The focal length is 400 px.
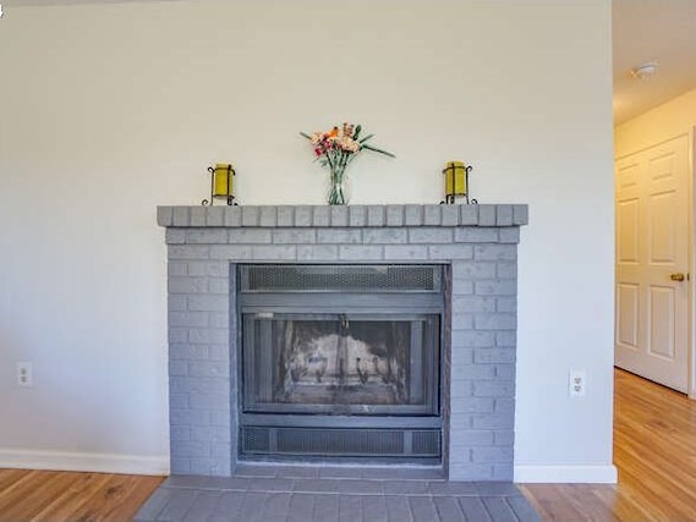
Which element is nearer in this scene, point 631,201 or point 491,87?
point 491,87

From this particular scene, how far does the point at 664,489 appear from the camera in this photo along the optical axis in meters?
1.84

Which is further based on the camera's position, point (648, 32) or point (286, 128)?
point (648, 32)

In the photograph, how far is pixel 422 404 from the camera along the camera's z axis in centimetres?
192

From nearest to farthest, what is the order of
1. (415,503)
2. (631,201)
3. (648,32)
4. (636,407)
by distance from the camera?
1. (415,503)
2. (648,32)
3. (636,407)
4. (631,201)

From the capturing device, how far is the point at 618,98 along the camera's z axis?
10.4 feet

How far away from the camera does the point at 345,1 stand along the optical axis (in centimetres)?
190

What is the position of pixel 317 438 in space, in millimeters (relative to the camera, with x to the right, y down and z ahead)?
(-148, 850, 1914)

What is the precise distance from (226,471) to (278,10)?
2169 mm

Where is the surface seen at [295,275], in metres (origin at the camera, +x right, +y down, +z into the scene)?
(-0.25, 0.07, 1.86)

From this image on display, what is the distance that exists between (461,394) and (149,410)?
148cm

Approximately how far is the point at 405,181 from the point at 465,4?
0.87m

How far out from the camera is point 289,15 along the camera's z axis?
190 centimetres

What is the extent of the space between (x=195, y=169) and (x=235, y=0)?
83 centimetres

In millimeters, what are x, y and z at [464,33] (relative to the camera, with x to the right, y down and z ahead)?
(542, -1066, 1892)

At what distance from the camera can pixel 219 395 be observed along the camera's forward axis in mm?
1814

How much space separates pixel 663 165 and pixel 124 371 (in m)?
4.09

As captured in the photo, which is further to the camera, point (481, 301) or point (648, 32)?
point (648, 32)

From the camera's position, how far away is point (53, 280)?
1917 mm

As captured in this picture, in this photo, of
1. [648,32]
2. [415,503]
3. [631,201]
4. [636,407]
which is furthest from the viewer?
[631,201]

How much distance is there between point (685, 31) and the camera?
227 centimetres

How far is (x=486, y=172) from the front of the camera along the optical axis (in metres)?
1.89

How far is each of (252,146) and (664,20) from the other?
2.25 meters
